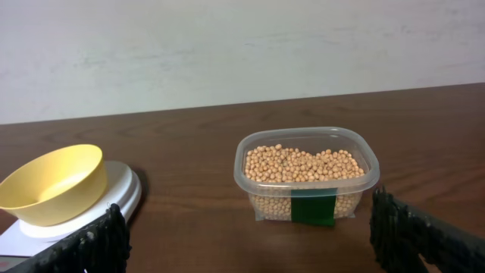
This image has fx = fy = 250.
From the camera's view, which way would the green tape strip have to be slid to move it toward the gripper, right or left?
left
Splitting the photo down the middle, which half would be safe to throw away if the pale yellow bowl @ 56,186 is needed, left or right?
right
